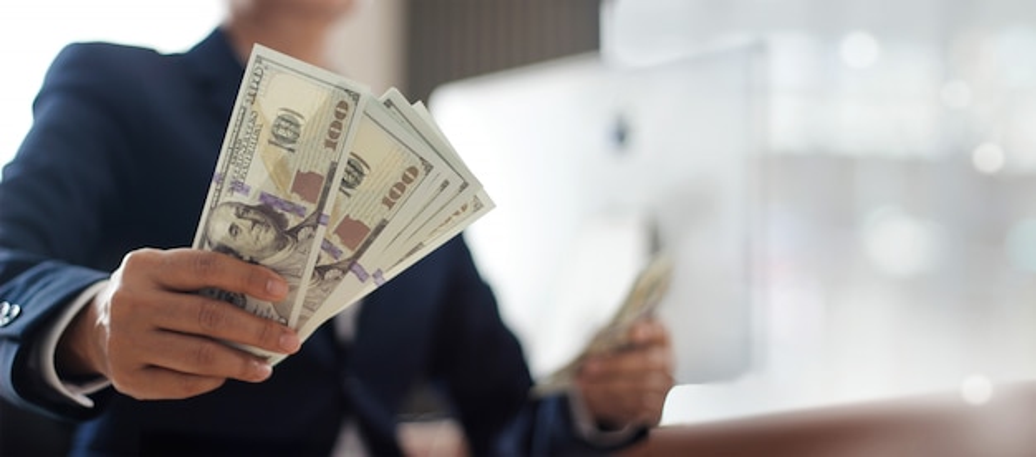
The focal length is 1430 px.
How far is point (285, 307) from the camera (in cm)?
75.3
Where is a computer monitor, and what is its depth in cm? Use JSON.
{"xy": [618, 197], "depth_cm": 168.1}
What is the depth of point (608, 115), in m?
1.708
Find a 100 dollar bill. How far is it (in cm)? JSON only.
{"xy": [280, 173], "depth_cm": 75.3}
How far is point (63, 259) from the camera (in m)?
0.797
